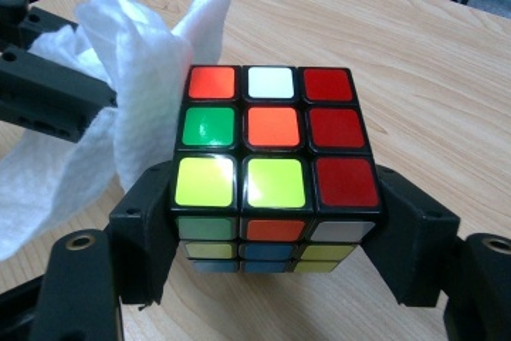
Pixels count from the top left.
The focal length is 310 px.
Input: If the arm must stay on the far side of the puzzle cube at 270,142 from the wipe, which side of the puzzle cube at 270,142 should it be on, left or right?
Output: Right
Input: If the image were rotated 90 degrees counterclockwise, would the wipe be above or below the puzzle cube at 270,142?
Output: Below
